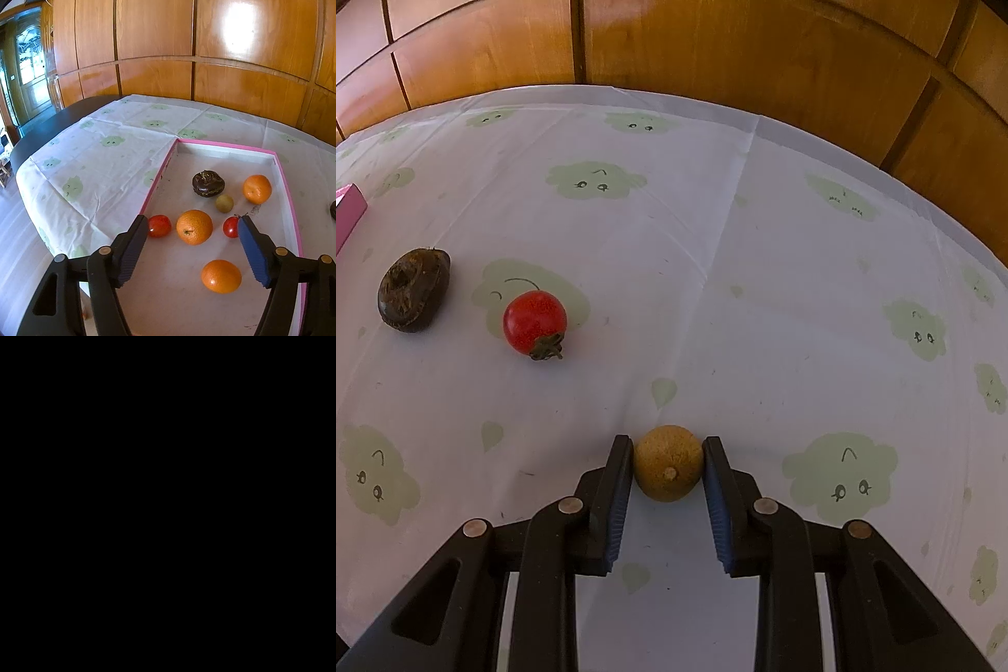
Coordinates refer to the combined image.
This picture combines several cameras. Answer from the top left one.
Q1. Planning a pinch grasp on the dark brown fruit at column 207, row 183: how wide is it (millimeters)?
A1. 43 mm.

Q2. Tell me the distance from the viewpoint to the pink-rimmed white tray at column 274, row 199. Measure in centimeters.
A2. 23.2 cm.

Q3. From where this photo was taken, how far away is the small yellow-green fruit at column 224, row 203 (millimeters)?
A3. 206 mm.

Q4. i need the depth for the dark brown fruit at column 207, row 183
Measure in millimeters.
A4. 222 mm.

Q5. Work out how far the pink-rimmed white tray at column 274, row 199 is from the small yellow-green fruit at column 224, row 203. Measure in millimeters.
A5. 91 mm.

